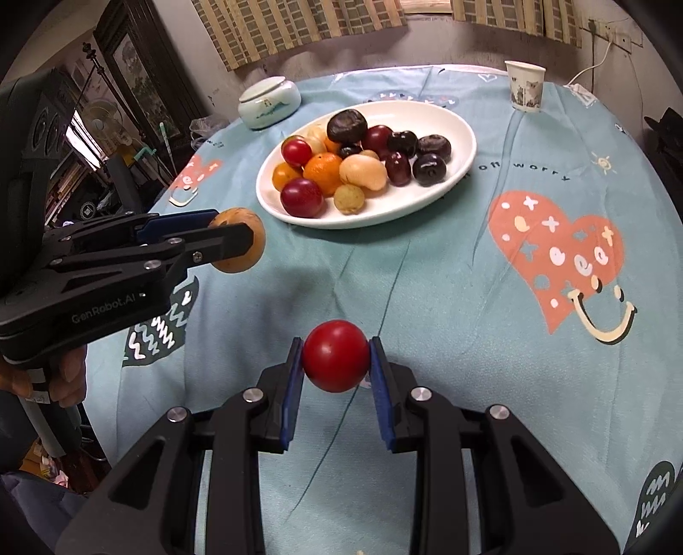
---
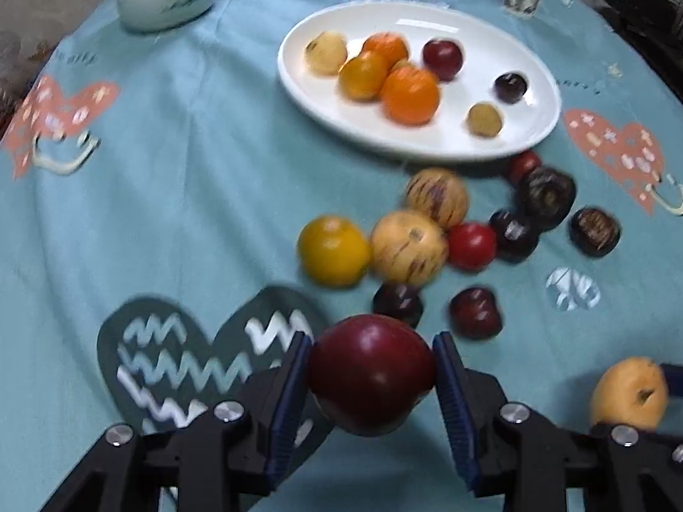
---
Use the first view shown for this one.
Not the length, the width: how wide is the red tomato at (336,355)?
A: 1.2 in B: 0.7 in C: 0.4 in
A
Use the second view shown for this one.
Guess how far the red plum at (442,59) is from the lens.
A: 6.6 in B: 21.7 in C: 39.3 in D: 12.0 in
D
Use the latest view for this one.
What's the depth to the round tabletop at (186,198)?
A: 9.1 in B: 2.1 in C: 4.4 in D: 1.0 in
A
